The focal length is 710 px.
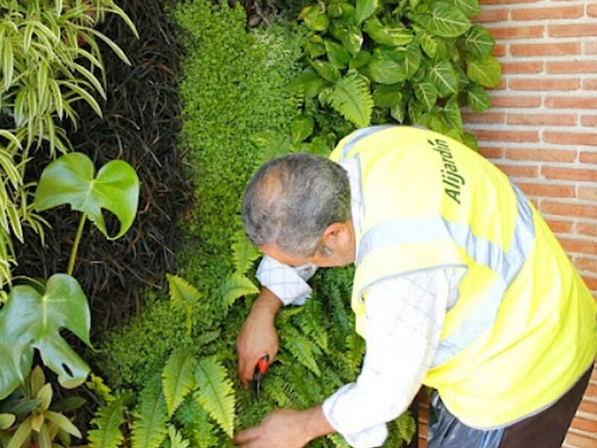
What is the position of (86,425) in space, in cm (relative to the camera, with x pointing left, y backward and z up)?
(61, -203, -58)

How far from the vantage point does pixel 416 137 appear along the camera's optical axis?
1.66 meters

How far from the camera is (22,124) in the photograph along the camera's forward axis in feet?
5.29

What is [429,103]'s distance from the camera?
256 cm

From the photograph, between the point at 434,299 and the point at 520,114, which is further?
the point at 520,114

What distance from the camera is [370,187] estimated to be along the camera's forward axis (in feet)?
5.00

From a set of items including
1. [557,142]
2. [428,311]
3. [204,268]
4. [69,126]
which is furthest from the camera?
[557,142]

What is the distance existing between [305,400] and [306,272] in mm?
411

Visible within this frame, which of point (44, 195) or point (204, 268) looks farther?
point (204, 268)

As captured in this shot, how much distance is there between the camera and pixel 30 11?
1600 millimetres

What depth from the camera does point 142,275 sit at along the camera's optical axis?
202cm

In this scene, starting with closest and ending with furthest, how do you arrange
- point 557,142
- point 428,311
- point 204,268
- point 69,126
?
point 428,311
point 69,126
point 204,268
point 557,142

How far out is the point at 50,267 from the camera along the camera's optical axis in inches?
71.6

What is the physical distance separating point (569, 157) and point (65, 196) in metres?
1.93

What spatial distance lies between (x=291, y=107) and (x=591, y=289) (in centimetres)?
140

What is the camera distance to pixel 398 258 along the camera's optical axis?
1.40 meters

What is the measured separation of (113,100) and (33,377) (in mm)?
742

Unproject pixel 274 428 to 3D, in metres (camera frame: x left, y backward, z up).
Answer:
(0.06, -1.79, -0.52)

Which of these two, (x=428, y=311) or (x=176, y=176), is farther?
(x=176, y=176)

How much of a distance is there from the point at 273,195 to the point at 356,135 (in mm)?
424

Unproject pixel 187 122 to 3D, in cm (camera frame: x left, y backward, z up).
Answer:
(33, -212, 31)

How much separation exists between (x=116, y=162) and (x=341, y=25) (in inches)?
42.3

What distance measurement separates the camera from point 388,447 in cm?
242
